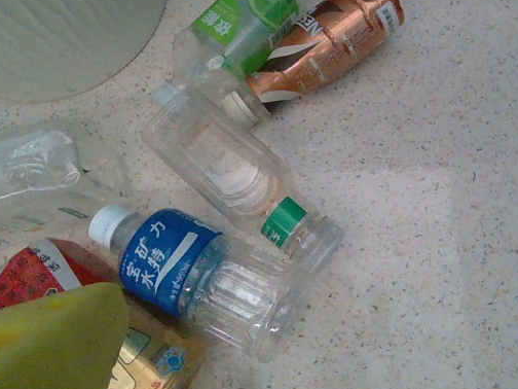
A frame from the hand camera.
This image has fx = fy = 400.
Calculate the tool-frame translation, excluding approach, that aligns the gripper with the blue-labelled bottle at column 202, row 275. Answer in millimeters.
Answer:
Left 75mm and down 111mm
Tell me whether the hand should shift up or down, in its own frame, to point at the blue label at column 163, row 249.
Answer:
Down
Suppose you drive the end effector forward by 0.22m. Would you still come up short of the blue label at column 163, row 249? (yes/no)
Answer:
No
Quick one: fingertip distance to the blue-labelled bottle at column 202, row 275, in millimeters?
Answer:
~185mm
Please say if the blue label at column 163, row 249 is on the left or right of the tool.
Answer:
Left
